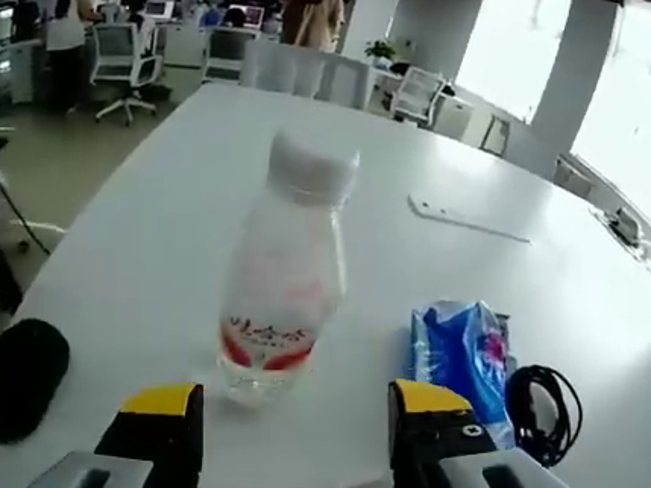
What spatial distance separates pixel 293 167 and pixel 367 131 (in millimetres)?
740

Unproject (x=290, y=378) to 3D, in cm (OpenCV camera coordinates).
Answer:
(-1.9, 7.9, 17.6)

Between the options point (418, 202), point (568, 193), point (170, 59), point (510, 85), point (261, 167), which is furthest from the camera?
point (170, 59)

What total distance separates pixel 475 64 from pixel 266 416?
4771 millimetres

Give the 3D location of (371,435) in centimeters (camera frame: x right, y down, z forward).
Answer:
(3.6, 13.7, 20.0)

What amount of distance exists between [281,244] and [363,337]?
0.592ft

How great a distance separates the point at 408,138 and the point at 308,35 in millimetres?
1957

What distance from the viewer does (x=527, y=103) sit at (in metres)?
2.813

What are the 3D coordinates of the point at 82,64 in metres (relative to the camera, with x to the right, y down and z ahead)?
(-2.098, -1.621, 1.888)

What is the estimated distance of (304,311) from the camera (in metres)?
0.132

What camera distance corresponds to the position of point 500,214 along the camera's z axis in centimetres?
61.3

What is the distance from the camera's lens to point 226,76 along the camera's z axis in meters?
2.269

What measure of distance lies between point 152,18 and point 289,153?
334.7 centimetres

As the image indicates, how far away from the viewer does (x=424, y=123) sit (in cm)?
320.3

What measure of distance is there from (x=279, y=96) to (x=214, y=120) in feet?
1.131

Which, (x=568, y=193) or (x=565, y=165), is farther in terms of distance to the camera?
(x=565, y=165)

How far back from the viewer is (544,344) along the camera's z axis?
0.328 m

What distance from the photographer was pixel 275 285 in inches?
4.86

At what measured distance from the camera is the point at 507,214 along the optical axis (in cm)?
62.9

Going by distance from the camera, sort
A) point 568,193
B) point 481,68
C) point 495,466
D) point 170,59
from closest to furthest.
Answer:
point 495,466
point 568,193
point 481,68
point 170,59

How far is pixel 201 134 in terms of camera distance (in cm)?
51.5

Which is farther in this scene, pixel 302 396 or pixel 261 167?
pixel 261 167

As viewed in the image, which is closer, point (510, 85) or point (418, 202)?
point (418, 202)
